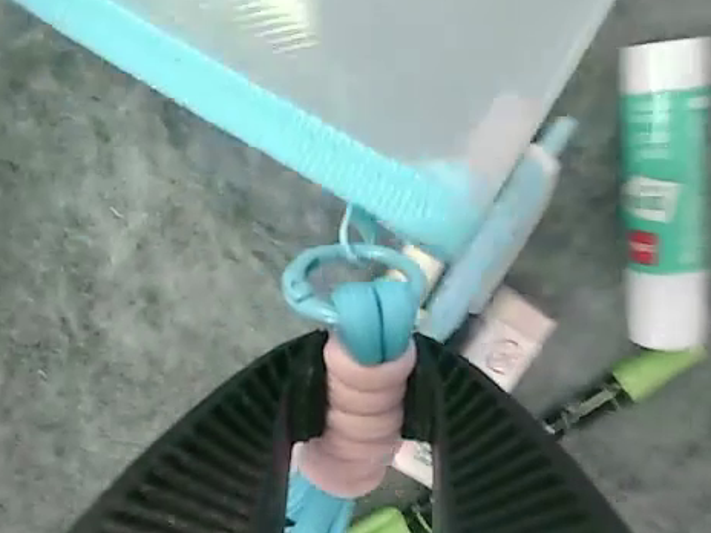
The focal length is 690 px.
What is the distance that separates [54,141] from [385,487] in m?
0.138

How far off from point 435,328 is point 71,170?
110 mm

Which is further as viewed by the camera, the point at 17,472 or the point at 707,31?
the point at 17,472

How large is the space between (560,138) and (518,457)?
114mm

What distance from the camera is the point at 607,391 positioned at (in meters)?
0.200

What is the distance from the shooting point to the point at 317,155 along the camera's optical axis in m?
0.168

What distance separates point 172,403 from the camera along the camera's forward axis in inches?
8.34

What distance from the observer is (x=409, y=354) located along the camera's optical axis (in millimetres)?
130

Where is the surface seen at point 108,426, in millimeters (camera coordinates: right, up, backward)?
(-73, -48, -215)

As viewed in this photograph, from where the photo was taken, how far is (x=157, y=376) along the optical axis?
0.210m

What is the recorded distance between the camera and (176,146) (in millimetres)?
194

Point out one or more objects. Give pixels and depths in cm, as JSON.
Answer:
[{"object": "translucent turquoise-edged pouch", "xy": [411, 2], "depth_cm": 18.2}]

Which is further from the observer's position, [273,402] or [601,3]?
[601,3]

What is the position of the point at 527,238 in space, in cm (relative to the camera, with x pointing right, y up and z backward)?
(5.0, 0.8, -19.5)

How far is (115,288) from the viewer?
0.205m

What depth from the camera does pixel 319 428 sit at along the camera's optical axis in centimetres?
12.9

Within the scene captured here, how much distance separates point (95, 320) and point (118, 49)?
7.8 centimetres

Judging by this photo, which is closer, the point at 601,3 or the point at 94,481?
the point at 601,3
